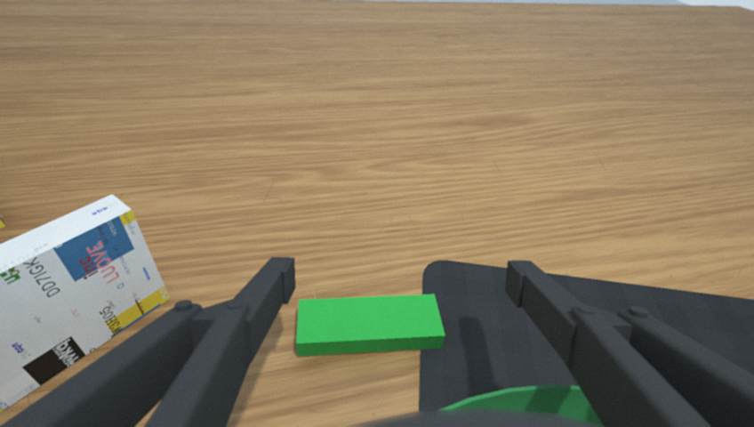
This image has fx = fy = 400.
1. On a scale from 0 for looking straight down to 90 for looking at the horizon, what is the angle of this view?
~49 degrees.
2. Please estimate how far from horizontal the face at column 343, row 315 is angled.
~0 degrees.
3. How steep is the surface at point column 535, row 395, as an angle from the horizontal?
~77 degrees.
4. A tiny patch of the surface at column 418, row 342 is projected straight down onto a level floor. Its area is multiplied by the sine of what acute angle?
~0 degrees.
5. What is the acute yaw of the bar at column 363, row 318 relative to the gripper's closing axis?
~6 degrees.
